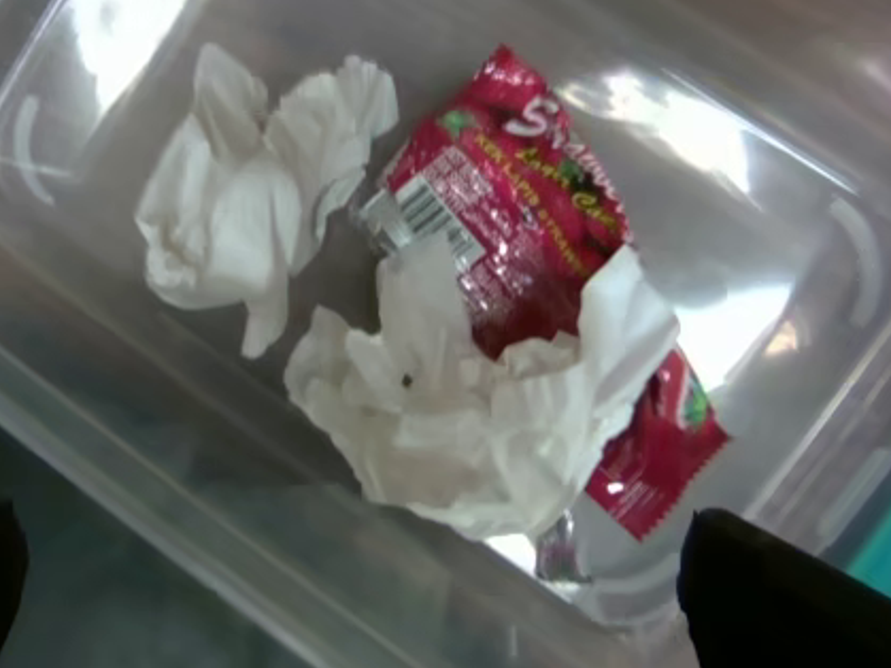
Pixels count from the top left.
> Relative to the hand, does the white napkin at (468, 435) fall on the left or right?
Right
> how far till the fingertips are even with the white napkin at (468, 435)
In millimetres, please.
75 millimetres
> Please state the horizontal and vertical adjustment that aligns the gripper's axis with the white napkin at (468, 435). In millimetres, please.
30 millimetres to the right; 41 millimetres down
